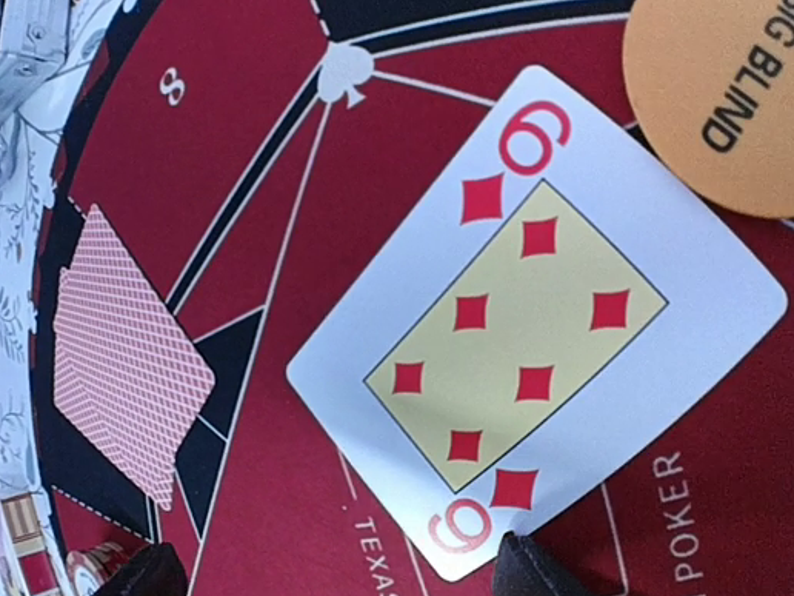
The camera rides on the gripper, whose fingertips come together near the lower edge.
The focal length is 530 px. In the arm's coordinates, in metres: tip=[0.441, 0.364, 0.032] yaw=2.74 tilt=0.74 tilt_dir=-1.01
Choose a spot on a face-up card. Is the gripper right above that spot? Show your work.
Face-up card: at (560, 298)
Spot straight below the gripper: (390, 532)
Gap right in the image ≈ 0.035 m
Gap up in the image ≈ 0.053 m
Image right, in the arm's axes = (cos(yaw), sin(yaw)) = (cos(2.74), sin(2.74)) = (-0.920, 0.391)
Image up, in the arm's axes = (-sin(yaw), cos(yaw)) = (-0.391, -0.920)
Move = gap right × image right + gap up × image up = 0.035 × (-0.920, 0.391) + 0.053 × (-0.391, -0.920) = (-0.053, -0.035) m
Target = tip + move = (0.441, 0.364) + (-0.053, -0.035) = (0.388, 0.329) m
Length of the move = √((-0.053)² + (-0.035)²) = 0.064 m
Lined up (within 0.02 m)? 0.064 ≥ 0.02, so no
